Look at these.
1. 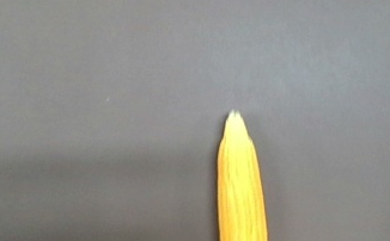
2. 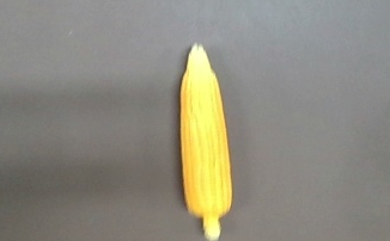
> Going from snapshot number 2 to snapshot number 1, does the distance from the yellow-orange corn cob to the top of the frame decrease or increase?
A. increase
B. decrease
A
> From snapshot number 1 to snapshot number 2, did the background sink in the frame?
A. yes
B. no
B
